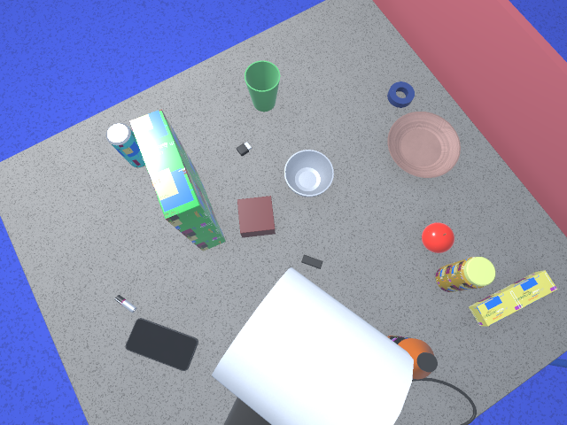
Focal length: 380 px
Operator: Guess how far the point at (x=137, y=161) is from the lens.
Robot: Roughly 897 millimetres from the viewpoint.
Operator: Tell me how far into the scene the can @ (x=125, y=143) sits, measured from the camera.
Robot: The camera is 813 millimetres from the can @ (x=125, y=143).
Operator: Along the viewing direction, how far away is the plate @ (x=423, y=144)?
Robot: That's 950 millimetres.
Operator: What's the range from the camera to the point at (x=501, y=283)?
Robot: Roughly 863 millimetres from the viewpoint.
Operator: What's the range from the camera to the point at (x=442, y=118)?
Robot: 948 millimetres or so.
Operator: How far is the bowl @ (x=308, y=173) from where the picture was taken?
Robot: Somewhere near 928 millimetres.
